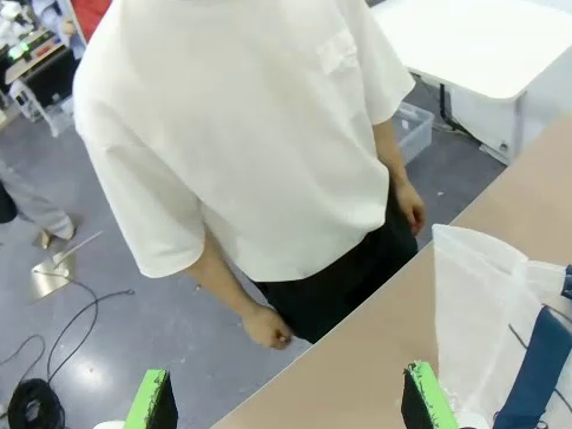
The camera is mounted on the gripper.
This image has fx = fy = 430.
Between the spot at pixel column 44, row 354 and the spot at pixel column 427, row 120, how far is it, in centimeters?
221.7 centimeters
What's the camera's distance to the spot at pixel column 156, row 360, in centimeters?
166.5 centimeters
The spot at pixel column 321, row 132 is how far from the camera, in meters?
0.530 meters
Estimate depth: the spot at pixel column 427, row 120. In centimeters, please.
191.8 centimeters
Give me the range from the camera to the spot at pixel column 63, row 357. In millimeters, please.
1807 millimeters
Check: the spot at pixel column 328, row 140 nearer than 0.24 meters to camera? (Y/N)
N
